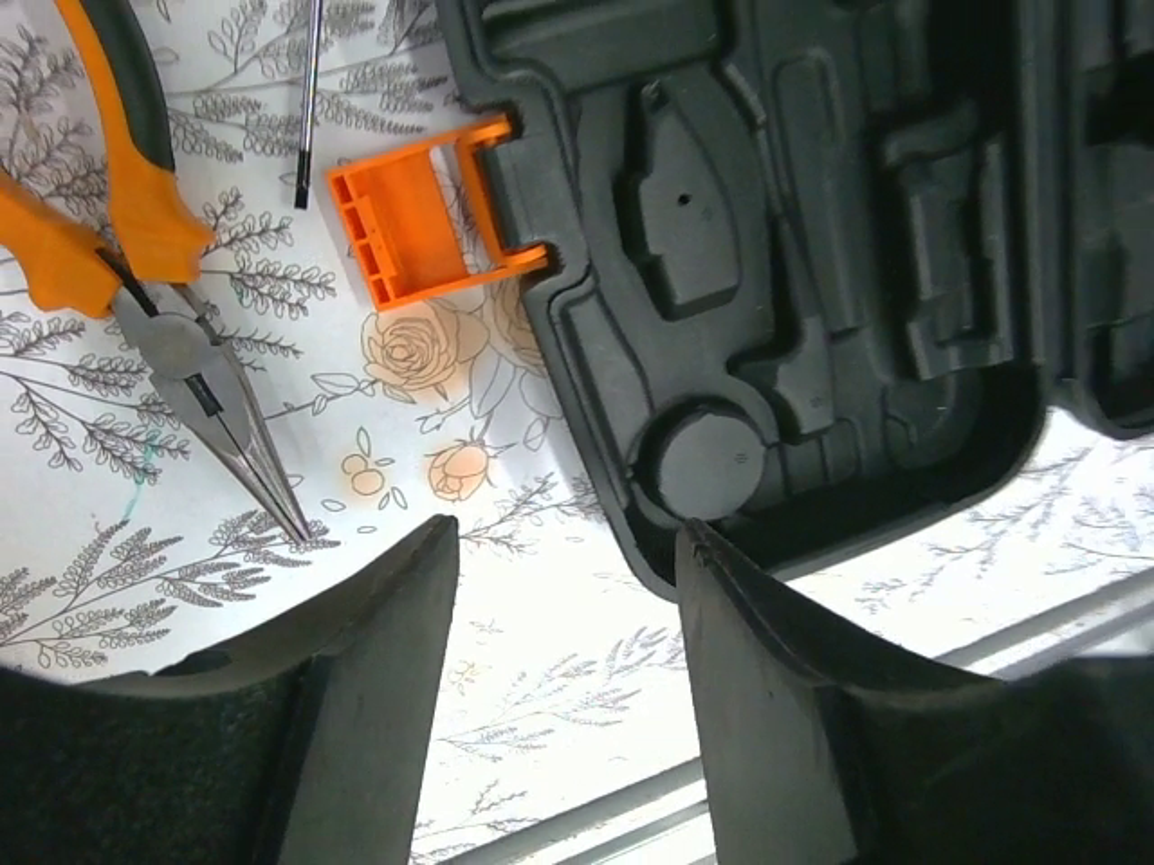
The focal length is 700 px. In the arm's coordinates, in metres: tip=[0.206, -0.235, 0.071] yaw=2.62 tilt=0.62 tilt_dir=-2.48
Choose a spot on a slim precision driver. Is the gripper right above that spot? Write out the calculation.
Slim precision driver: at (307, 172)
Where the gripper would land: (510, 440)
Gap right in the picture ≈ -0.050 m
Gap up in the picture ≈ 0.074 m
Picture right, in the arm's axes = (cos(yaw), sin(yaw)) = (cos(2.62), sin(2.62)) = (-0.867, 0.498)
Picture up, in the arm's axes = (-sin(yaw), cos(yaw)) = (-0.498, -0.867)
Move = gap right * picture right + gap up * picture up = -0.050 * (-0.867, 0.498) + 0.074 * (-0.498, -0.867) = (0.006, -0.089) m
Target = tip + move = (0.206, -0.235) + (0.006, -0.089) = (0.212, -0.324) m
Distance to move = sqrt(0.006^2 + (-0.089)^2) = 0.089 m
Lined up (within 0.02 m)? 0.089 >= 0.02, so no
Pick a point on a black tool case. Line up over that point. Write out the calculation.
Black tool case: at (848, 229)
Where the gripper would land: (510, 440)
Gap right in the picture ≈ 0.098 m
Gap up in the picture ≈ 0.060 m
Picture right, in the arm's axes = (cos(yaw), sin(yaw)) = (cos(2.62), sin(2.62)) = (-0.867, 0.498)
Picture up, in the arm's axes = (-sin(yaw), cos(yaw)) = (-0.498, -0.867)
Move = gap right * picture right + gap up * picture up = 0.098 * (-0.867, 0.498) + 0.060 * (-0.498, -0.867) = (-0.115, -0.003) m
Target = tip + move = (0.206, -0.235) + (-0.115, -0.003) = (0.091, -0.238) m
Distance to move = sqrt((-0.115)^2 + (-0.003)^2) = 0.115 m
Lined up before moving (within 0.02 m)? 0.115 >= 0.02, so no
